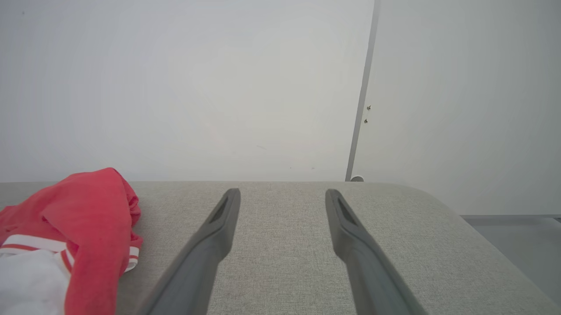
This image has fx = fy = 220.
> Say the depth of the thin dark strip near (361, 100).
It's roughly 57.4cm from the lens.
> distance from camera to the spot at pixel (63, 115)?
Somewhere near 53.3cm.
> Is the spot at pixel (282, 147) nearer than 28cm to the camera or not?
No.
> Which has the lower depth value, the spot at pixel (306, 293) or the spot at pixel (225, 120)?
The spot at pixel (306, 293) is closer.
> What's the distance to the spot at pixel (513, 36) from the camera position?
About 53.3cm.
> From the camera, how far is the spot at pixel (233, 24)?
Roughly 46.4cm.
